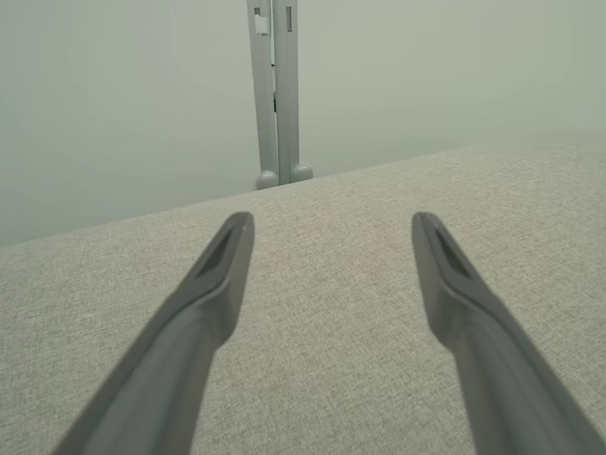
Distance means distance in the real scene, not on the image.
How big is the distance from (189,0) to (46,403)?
501 millimetres

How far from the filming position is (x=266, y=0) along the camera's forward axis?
0.552 metres

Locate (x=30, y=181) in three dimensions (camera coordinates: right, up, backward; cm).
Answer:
(-37.8, 6.4, -55.2)

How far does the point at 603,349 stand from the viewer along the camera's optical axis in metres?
0.215

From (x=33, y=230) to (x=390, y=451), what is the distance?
605 millimetres

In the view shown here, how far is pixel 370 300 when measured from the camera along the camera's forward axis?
0.247 metres

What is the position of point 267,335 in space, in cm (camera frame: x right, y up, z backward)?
(-1.9, -6.1, -22.8)

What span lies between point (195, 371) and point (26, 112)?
57.8 centimetres

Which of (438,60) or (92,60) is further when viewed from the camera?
(438,60)

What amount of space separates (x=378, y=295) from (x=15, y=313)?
22.5cm

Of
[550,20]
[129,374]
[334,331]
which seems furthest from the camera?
[550,20]

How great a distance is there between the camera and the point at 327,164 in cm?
74.2

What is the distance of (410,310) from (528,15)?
0.775 meters

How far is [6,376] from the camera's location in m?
0.210

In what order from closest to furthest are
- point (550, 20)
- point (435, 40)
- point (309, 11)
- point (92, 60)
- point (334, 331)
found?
point (334, 331) < point (92, 60) < point (309, 11) < point (435, 40) < point (550, 20)

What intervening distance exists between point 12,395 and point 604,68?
3.844ft

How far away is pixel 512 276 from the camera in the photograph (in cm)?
26.5

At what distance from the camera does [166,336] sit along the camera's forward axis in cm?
7.1

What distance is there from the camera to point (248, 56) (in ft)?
1.912

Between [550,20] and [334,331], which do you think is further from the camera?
[550,20]

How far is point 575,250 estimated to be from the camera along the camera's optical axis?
288mm

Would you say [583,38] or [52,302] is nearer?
[52,302]

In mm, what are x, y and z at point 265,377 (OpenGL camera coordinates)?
(-19, -76, -206)
